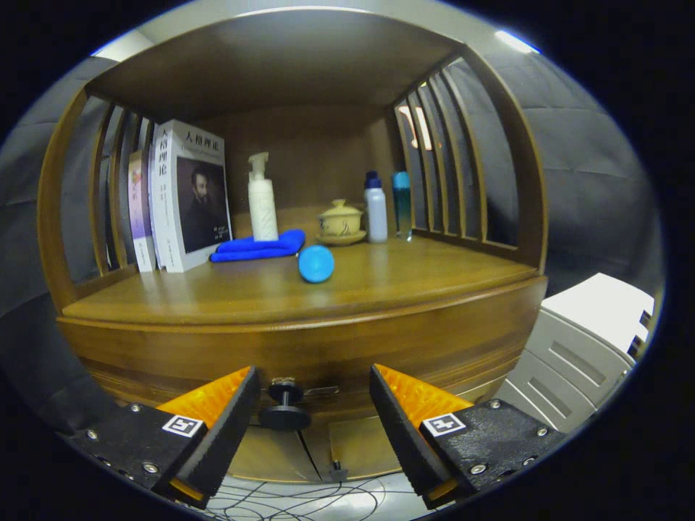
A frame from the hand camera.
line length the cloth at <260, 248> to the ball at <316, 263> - 6.4 in
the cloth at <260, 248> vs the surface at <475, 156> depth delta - 3.0 in
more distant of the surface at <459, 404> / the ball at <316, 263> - The ball at <316, 263>
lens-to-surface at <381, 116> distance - 17.8 in
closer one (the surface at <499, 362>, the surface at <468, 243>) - The surface at <499, 362>
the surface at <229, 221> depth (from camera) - 17.4 in
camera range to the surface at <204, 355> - 5.3 in
